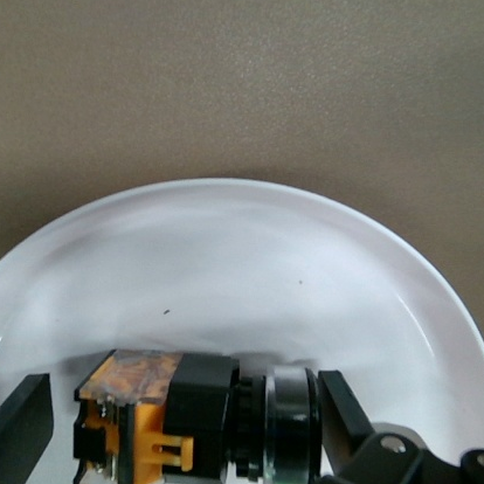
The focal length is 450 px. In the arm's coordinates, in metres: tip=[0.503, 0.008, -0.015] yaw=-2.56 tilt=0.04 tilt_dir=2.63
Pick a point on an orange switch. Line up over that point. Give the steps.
Orange switch: pixel (189, 426)
Going straight down, the gripper lands at: (184, 380)
Error right in the image ~ 0.003 m
Error up in the image ~ 0.010 m, after correcting for the viewing angle (in raw pixels, the point is below the landing spot)
Image right, in the arm's axes = (cos(yaw), sin(yaw)) = (cos(-2.56), sin(-2.56)) = (-0.836, -0.549)
Image up, in the arm's axes = (-sin(yaw), cos(yaw)) = (0.549, -0.836)
Move = error right * image right + error up * image up = 0.003 * (-0.836, -0.549) + 0.010 * (0.549, -0.836) = (0.003, -0.010) m
New position = tip + move = (0.503, 0.008) + (0.003, -0.010) = (0.506, -0.002) m
Length of the move = sqrt(0.003**2 + (-0.010)**2) = 0.010 m
Lined up to begin with (within 0.02 m)? 0.010 < 0.02, so yes
